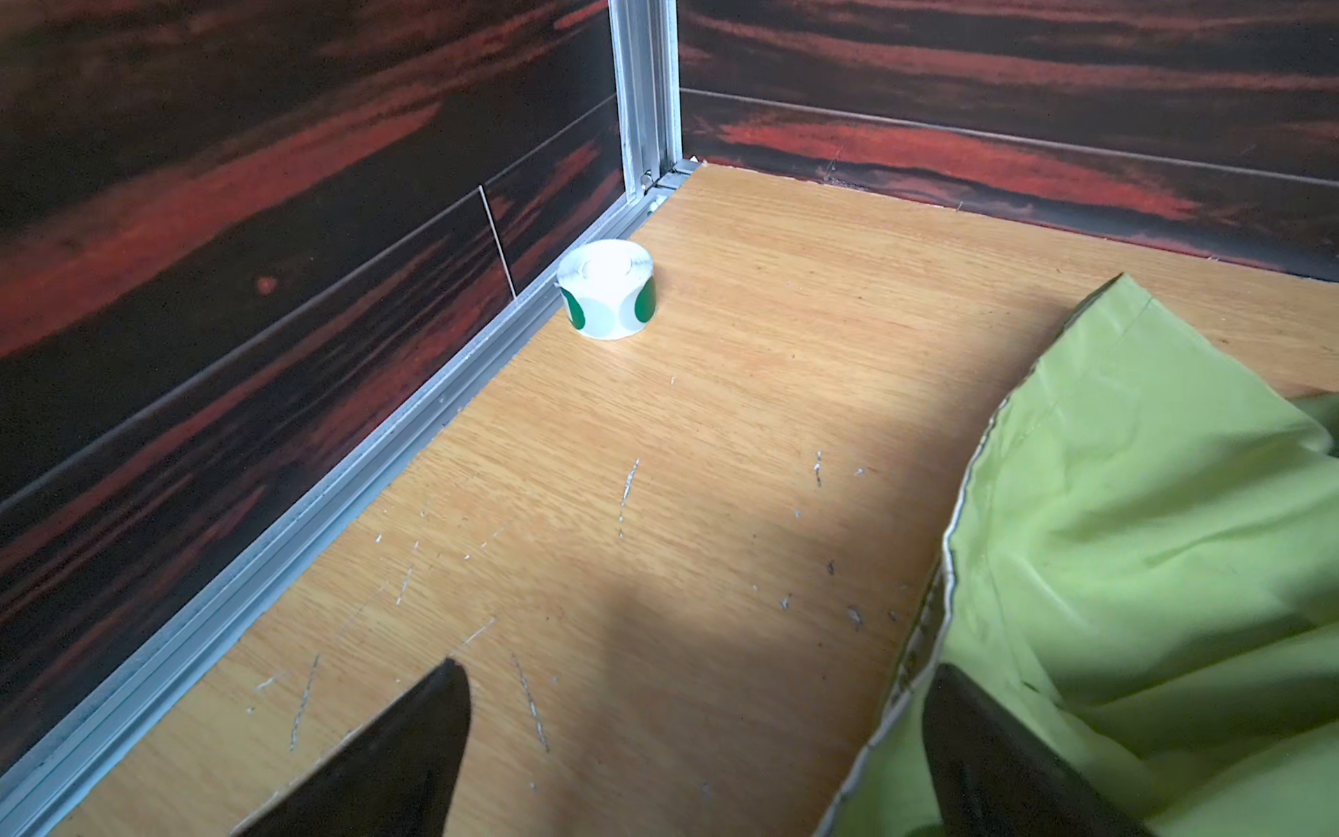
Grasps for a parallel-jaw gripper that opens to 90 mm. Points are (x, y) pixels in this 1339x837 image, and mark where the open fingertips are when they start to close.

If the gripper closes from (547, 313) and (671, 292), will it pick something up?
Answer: Yes

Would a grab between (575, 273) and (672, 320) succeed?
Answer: Yes

